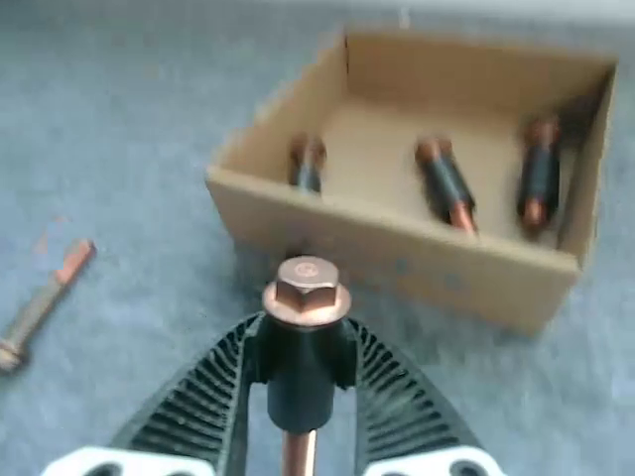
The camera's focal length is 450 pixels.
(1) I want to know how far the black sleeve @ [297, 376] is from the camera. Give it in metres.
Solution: 0.111 m
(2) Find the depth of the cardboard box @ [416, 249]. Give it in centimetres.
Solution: 17.1 cm
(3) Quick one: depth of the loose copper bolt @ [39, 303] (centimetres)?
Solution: 21.7 cm
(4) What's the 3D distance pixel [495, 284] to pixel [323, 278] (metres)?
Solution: 0.088 m
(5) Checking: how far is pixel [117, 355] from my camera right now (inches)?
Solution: 7.8 in
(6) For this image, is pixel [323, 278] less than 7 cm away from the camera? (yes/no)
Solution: no
